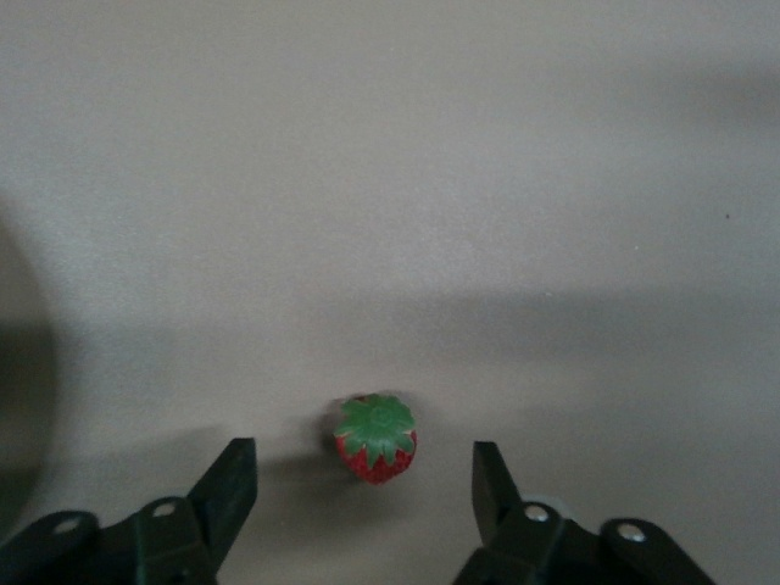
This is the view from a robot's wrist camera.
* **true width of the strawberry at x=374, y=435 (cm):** 2.8
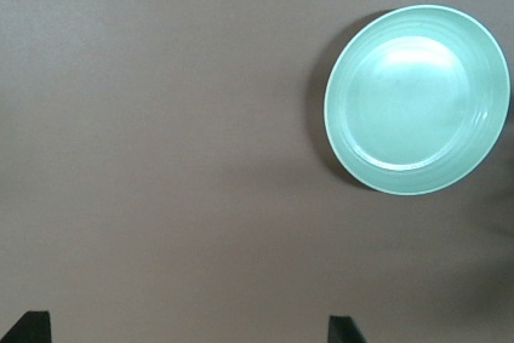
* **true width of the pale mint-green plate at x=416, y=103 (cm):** 19.5
